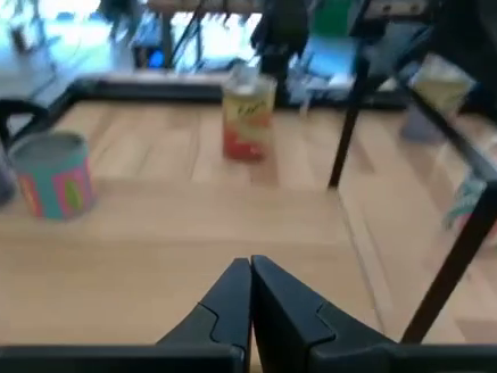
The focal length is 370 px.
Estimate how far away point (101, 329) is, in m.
0.240
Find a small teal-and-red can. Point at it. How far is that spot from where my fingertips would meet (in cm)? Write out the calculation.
Where the fingertips would meet: pixel (248, 272), depth ≈ 11.0 cm
Small teal-and-red can: pixel (49, 155), depth ≈ 32.4 cm
Forward = object depth - fingertip depth = 32.4 - 11.0 = 21.4 cm
Right of the fingertips ≈ -15.6 cm
Down from the fingertips ≈ -6.6 cm
Distance = √(forward² + right² + down²) = √(21.4² + (-15.6)² + (-6.6)²) = 27.3 cm
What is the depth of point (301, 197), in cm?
36.5
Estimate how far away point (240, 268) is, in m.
0.095
